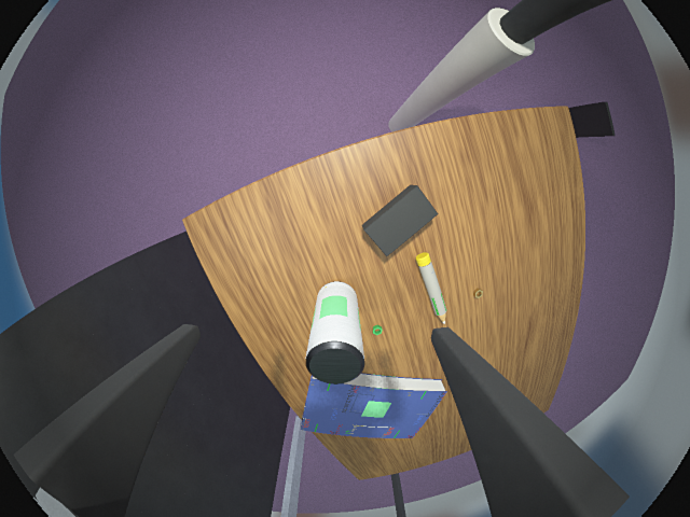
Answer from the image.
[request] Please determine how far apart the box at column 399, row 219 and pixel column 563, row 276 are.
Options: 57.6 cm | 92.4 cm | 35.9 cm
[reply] 35.9 cm
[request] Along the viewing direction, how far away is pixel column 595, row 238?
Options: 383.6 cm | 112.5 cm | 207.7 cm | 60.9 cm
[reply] 112.5 cm
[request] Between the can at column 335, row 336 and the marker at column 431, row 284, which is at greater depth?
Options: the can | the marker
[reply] the marker
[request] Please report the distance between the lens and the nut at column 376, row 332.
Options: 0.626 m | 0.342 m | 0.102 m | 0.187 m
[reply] 0.342 m
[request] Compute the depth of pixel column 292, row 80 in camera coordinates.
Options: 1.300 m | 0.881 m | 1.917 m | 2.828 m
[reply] 0.881 m
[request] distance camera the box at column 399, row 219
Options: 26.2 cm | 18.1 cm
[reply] 26.2 cm
